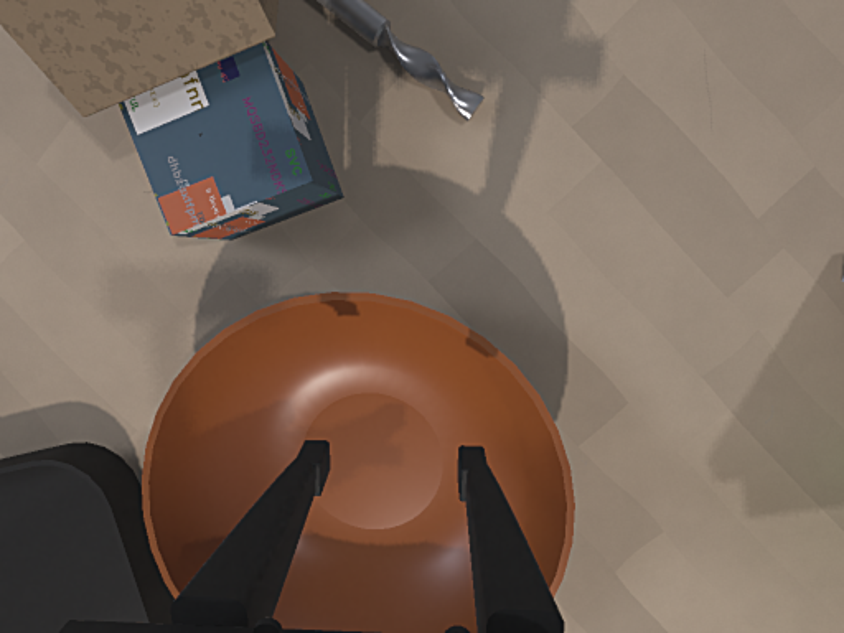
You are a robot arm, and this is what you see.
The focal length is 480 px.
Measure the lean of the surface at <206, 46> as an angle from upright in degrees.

47 deg

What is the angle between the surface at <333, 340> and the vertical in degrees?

49 deg

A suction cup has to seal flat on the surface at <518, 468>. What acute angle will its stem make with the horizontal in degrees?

43 deg

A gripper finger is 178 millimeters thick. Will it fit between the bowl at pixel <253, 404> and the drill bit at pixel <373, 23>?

no

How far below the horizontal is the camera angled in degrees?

82 deg

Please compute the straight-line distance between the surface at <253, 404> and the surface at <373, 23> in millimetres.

173 millimeters

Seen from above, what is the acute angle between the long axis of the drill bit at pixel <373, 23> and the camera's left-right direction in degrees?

38 deg

